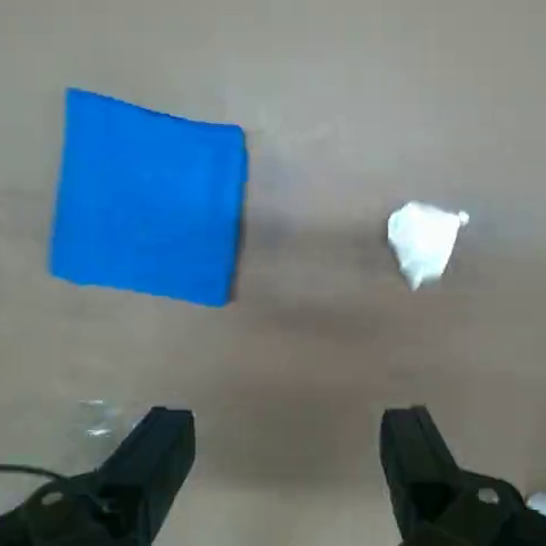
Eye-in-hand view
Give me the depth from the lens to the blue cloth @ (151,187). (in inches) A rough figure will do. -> Depth: 17 inches.
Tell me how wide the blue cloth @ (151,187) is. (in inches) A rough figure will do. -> It measures about 7 inches.
